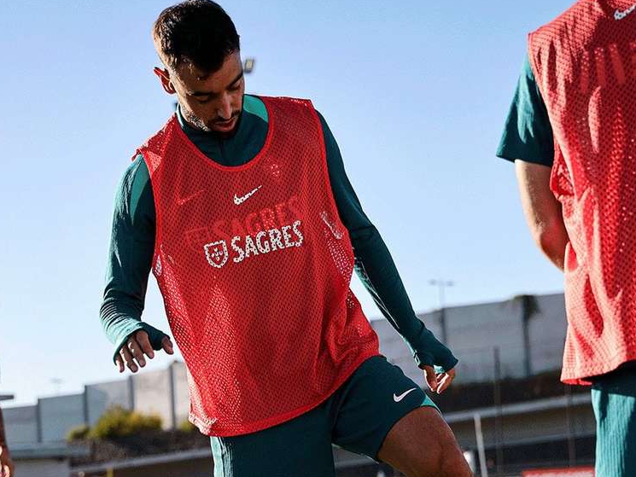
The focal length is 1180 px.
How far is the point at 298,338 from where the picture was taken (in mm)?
4681

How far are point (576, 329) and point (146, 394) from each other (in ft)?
240

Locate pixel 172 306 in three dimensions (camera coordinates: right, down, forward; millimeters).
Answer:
(-604, 284, 4896)

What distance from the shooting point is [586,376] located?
120 inches

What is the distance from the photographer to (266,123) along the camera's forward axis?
4.99 metres

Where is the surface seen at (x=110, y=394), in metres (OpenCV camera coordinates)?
(-13.46, 10.14, 76.41)

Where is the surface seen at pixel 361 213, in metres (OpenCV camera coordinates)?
(0.18, -0.10, 4.93)

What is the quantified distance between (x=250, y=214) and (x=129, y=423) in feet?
209

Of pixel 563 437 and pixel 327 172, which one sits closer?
pixel 327 172

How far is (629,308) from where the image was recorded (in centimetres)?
294

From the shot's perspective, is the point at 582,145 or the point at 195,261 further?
the point at 195,261

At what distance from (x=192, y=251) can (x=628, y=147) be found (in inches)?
89.7

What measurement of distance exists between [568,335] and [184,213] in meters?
2.13

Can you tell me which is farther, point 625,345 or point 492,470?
point 492,470

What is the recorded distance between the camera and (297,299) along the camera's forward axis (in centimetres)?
470

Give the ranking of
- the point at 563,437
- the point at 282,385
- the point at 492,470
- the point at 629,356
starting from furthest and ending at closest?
the point at 563,437 > the point at 492,470 > the point at 282,385 > the point at 629,356

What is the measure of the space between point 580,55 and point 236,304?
82.1 inches

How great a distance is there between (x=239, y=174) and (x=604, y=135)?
7.01 ft

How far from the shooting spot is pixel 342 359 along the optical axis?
4.72 m

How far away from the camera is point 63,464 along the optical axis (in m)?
55.6

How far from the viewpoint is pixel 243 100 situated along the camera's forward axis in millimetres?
4988

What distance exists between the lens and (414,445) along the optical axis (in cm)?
442

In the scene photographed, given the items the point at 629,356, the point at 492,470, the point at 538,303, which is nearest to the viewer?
the point at 629,356
